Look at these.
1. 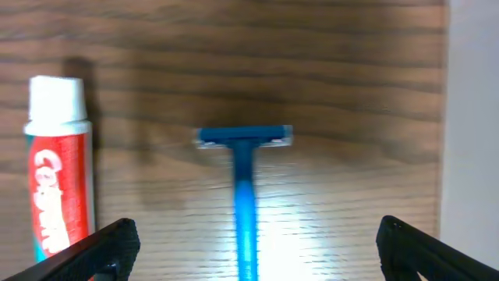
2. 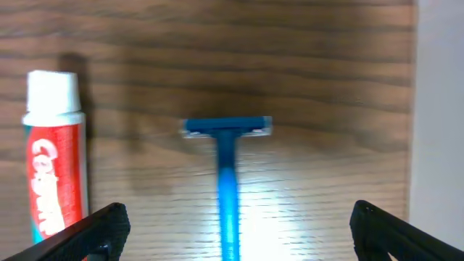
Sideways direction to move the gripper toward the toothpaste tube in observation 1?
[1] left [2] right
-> [1] left
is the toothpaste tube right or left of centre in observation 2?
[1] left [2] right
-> [1] left
